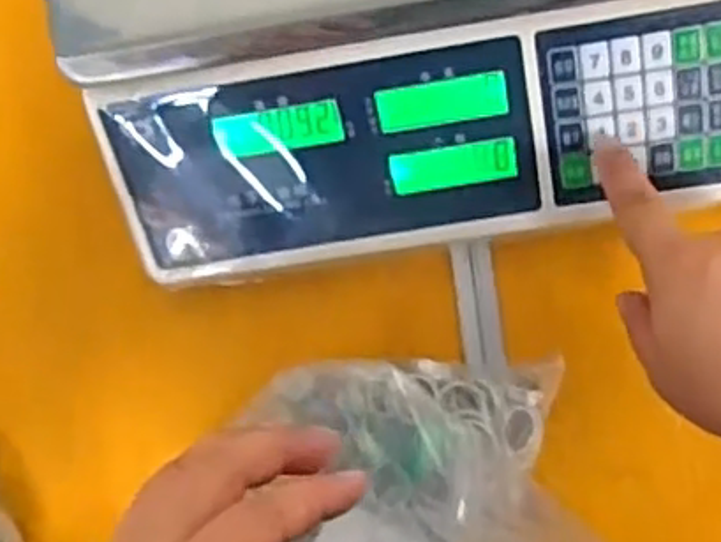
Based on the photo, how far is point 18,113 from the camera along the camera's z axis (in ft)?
1.774

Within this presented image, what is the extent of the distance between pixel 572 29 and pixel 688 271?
0.370ft

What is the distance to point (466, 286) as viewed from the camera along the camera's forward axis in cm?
49.4

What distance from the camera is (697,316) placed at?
36.2cm

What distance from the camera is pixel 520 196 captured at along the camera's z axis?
0.451 meters

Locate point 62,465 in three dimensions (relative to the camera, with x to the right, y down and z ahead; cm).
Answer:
(-15.5, 10.1, 53.4)

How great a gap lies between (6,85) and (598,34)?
1.040 ft

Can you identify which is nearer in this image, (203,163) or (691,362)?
(691,362)

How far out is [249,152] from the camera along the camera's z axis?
0.446 m

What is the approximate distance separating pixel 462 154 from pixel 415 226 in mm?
42

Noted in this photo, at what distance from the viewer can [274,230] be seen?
1.533ft

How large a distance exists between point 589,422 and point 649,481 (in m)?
0.040

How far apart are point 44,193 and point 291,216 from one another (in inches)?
6.22

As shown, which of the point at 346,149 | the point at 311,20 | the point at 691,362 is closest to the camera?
the point at 691,362

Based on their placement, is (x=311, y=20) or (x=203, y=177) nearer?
(x=311, y=20)

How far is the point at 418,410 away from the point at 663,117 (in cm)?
16.7

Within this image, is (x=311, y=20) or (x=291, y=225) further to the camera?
(x=291, y=225)

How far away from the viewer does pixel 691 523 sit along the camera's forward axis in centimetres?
47.9

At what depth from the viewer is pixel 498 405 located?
46.1 centimetres

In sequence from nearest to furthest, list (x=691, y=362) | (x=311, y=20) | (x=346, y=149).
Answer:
(x=691, y=362), (x=311, y=20), (x=346, y=149)

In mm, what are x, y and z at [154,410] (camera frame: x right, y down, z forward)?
(-107, 73, 532)

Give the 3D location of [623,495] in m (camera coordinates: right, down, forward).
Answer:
(0.129, 0.110, 0.486)

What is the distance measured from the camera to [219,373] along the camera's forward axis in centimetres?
52.8
